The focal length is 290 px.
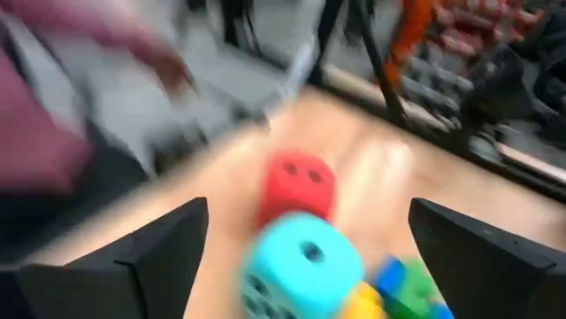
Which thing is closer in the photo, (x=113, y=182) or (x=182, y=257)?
(x=182, y=257)

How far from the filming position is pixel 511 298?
0.07m

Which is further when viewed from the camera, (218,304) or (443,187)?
(443,187)

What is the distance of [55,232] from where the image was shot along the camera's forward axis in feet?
0.88

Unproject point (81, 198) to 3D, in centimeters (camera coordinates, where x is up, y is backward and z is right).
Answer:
(-4.0, -30.1, -21.3)

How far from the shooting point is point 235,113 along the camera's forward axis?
52.3 cm

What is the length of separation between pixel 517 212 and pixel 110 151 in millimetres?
689

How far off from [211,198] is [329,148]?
0.823 feet

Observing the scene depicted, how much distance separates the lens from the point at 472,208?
0.50 meters

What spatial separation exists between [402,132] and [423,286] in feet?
1.39

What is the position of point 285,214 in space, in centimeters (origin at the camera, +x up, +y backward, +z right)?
(-5.8, -30.4, 0.2)

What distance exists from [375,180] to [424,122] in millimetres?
249

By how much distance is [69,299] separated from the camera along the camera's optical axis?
0.04m

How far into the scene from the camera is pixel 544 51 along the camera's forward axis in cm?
41.5

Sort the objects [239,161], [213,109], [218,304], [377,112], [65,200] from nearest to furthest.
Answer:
[218,304] → [65,200] → [239,161] → [213,109] → [377,112]

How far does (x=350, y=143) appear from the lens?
0.56 m

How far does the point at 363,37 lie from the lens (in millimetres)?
567
